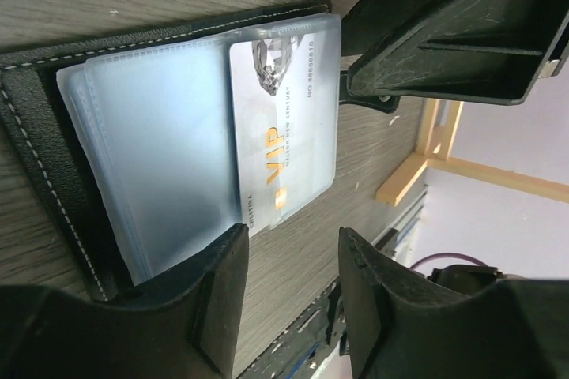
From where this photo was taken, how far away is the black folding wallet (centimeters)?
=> Seen from the camera, the black folding wallet lies at a depth of 7.9 centimetres.
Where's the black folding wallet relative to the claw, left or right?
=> Measured against the claw, the black folding wallet lies left.
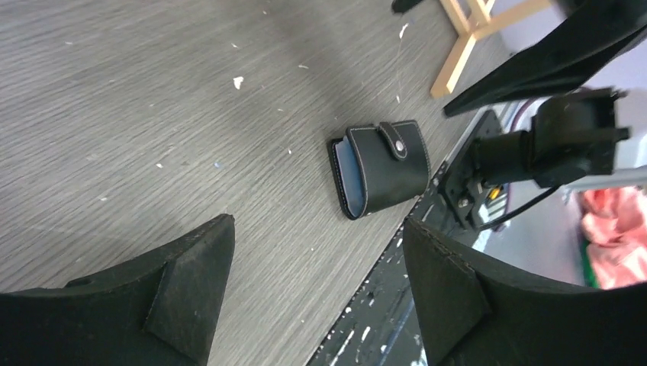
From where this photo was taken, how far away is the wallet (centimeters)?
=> Seen from the camera, the wallet lies at a depth of 27.4 centimetres.
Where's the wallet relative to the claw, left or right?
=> Measured against the claw, the wallet lies right.
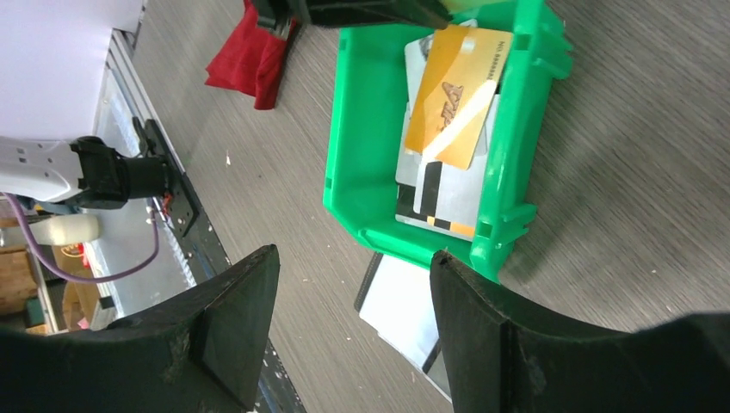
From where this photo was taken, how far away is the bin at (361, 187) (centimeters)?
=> Seen from the camera, the bin lies at a depth of 26.9 centimetres.
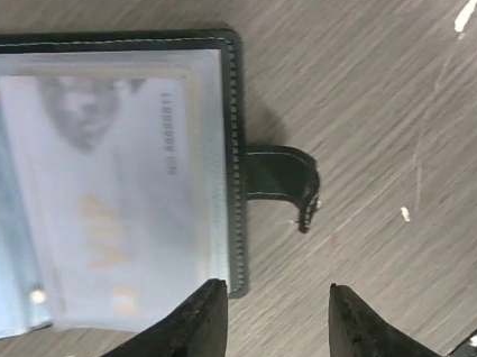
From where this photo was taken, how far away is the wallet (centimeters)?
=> Seen from the camera, the wallet lies at a depth of 14.8 centimetres.
